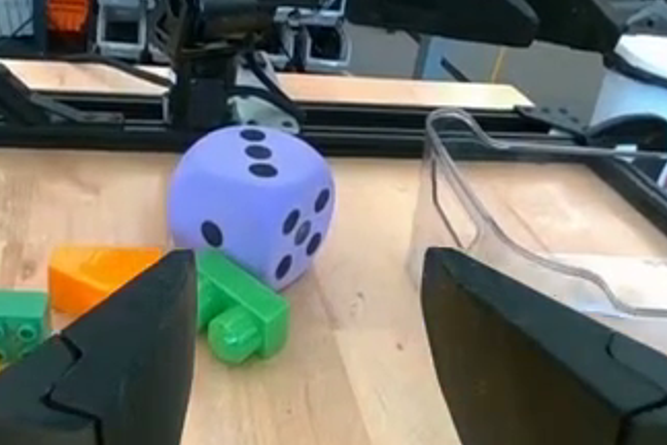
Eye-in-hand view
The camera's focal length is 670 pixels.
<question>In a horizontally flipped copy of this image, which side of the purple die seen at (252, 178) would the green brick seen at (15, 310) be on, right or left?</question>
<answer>Right.</answer>
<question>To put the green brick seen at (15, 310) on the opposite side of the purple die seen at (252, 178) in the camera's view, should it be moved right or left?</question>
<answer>Right.</answer>
